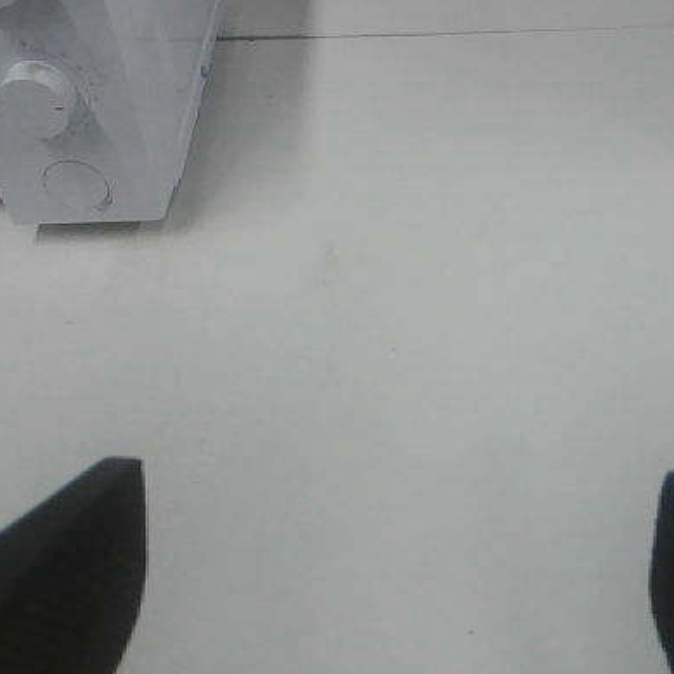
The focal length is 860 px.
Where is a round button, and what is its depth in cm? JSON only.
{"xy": [75, 184], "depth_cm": 50.0}
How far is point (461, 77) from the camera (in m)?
0.652
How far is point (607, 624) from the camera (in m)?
0.358
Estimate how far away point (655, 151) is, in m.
0.585
